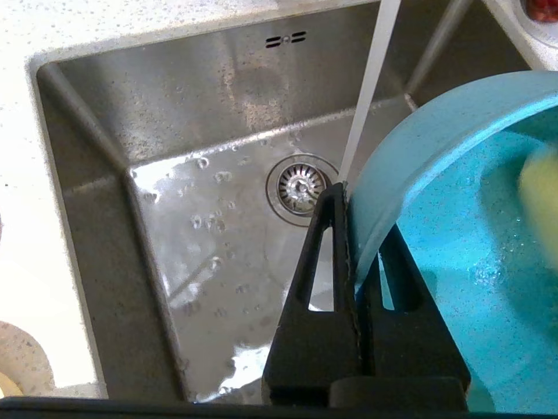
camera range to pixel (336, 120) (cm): 60.0
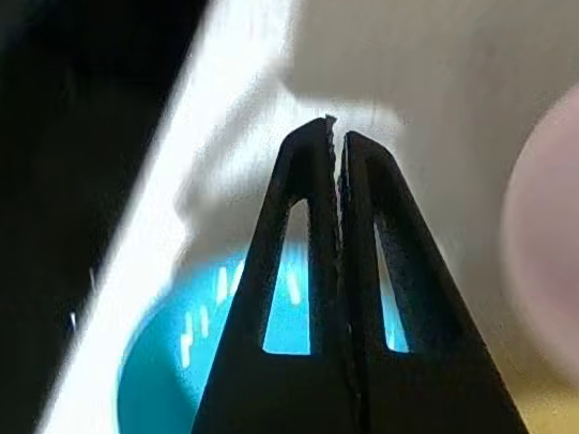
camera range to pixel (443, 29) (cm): 27.7
